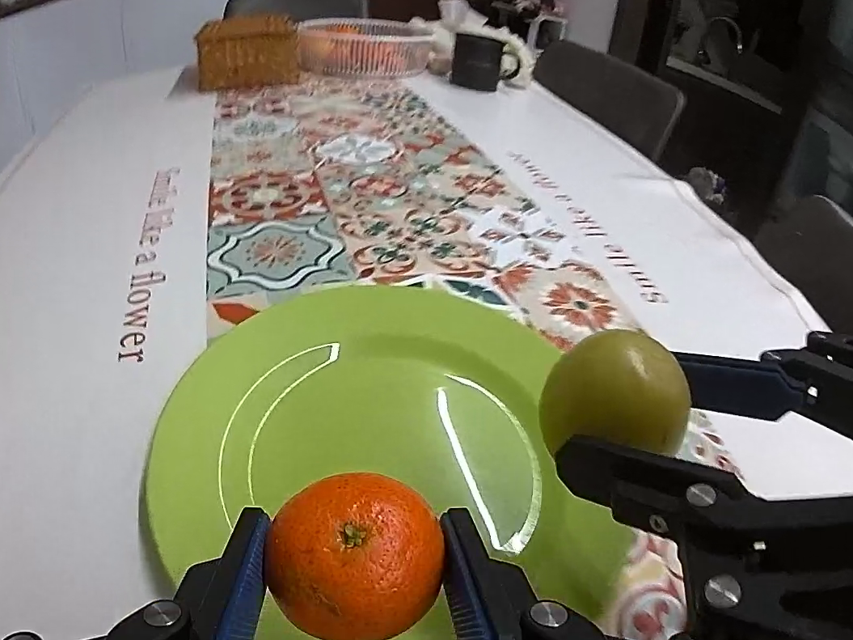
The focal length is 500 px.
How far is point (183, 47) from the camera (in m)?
1.352
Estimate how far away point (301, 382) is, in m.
0.253
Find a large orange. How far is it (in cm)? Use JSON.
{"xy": [352, 547], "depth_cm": 10.0}
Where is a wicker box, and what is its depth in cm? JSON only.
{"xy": [240, 51], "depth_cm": 59.8}
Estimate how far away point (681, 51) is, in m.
1.707
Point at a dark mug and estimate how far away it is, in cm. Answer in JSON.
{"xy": [479, 54], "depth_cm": 64.8}
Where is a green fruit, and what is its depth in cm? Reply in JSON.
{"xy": [618, 387], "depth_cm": 12.3}
